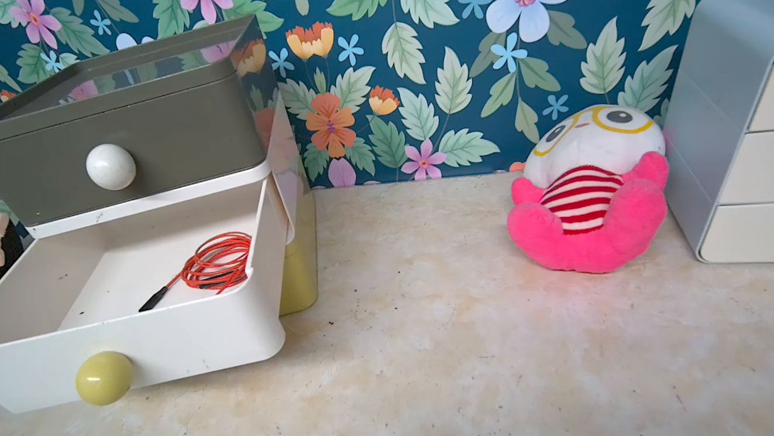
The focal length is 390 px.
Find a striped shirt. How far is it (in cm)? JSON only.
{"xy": [577, 196], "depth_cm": 33.6}
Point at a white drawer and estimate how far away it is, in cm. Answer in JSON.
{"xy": [58, 311], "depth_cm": 31.1}
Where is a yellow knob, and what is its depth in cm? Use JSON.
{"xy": [105, 372], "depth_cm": 22.4}
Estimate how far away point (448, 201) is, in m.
0.480
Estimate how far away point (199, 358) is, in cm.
24.5
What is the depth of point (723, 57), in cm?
29.3
